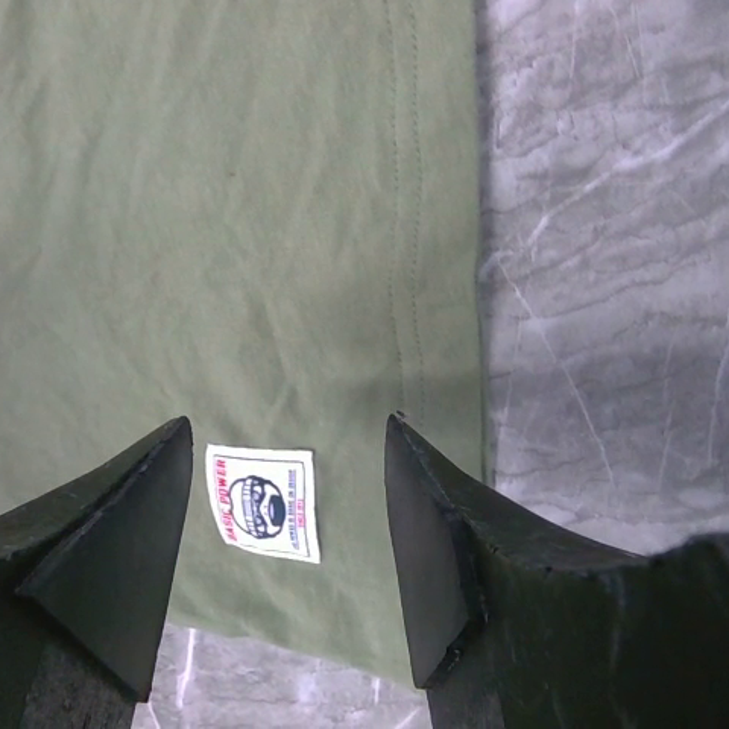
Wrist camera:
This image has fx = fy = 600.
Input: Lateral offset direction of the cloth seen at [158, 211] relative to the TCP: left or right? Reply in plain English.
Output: From the hand's current position, the cloth is to the left.
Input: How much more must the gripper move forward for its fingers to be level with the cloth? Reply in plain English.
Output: Only counting the approach direction, the cloth is forward of the fingertip plane by 9 centimeters.
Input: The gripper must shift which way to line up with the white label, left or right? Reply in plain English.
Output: With the gripper as reference, the white label sits to the left.
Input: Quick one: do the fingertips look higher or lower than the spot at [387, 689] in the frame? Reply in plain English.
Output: In the frame, the fingertips appear higher than the spot at [387, 689].
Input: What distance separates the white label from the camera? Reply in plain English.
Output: The white label sits 20 centimeters from the camera.
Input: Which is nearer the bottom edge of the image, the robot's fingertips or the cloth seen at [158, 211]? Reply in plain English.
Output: The robot's fingertips are nearer the bottom of the image than the cloth seen at [158, 211].
